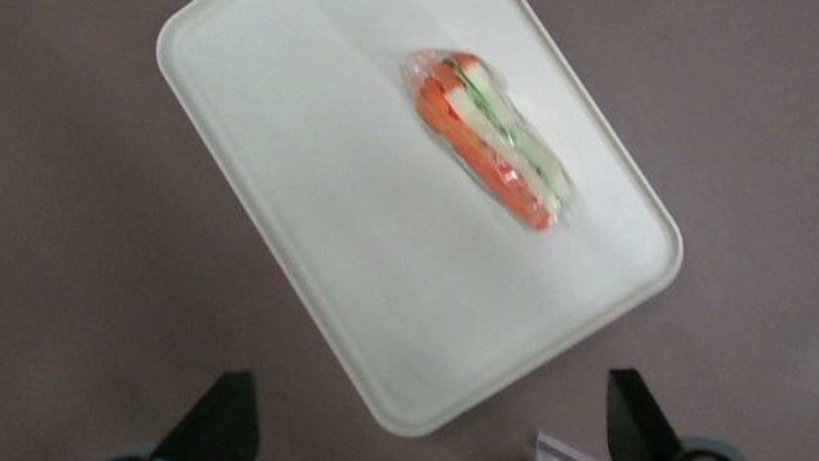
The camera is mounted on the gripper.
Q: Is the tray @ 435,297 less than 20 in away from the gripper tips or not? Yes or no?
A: yes
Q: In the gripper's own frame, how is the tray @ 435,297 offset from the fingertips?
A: left: 0.9 in, down: 3.2 in, forward: 11.5 in
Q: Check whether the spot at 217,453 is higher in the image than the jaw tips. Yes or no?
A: no
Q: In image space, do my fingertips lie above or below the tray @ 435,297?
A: below
